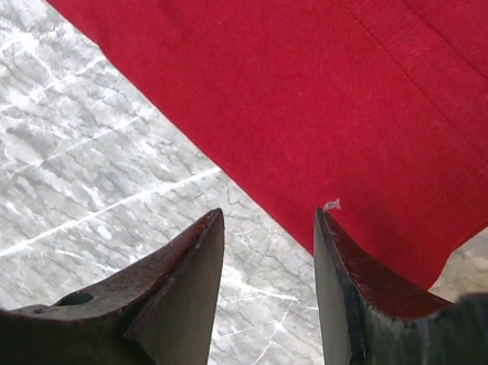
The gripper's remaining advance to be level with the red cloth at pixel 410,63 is 8 centimeters.
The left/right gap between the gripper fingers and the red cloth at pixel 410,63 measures 6 centimeters to the right.
